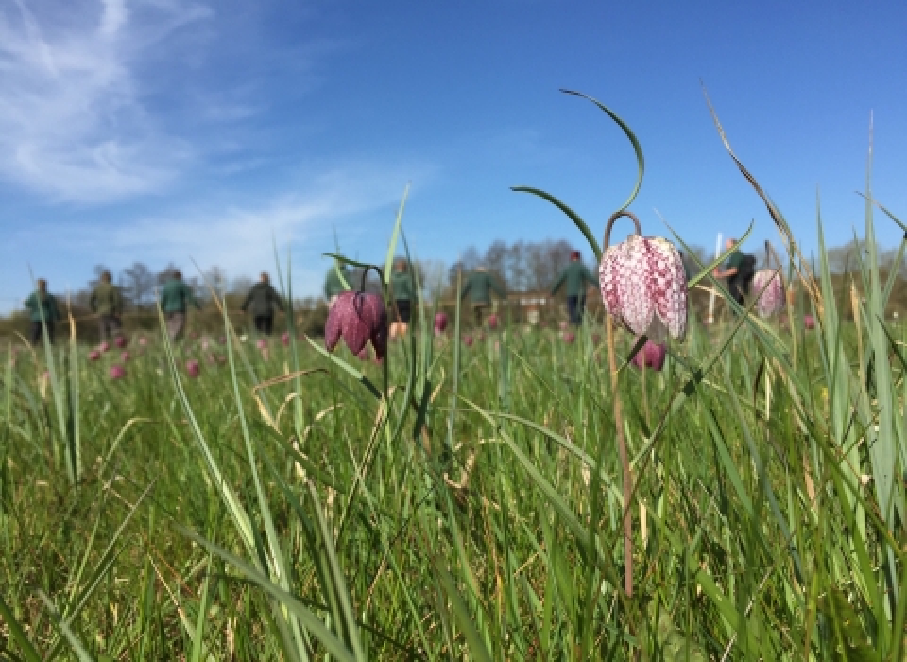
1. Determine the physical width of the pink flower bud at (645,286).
3.4 cm.
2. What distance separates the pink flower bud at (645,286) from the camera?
44.1 cm.
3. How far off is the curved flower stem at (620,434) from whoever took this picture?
41.0 cm.
